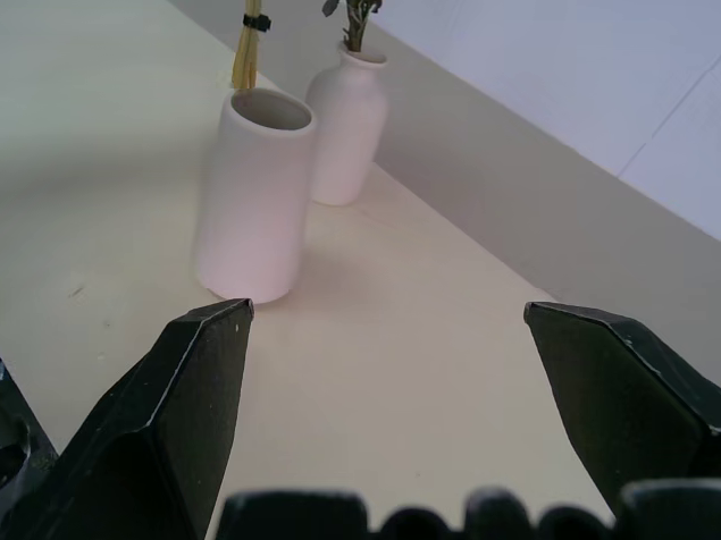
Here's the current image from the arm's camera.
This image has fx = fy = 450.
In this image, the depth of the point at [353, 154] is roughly 41.1 centimetres.
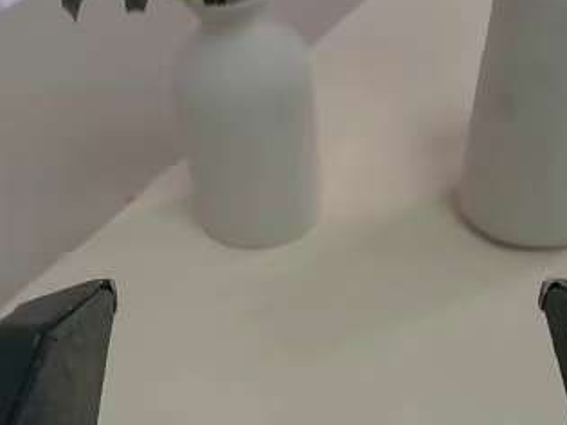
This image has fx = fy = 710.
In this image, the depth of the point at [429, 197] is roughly 41.9 centimetres.
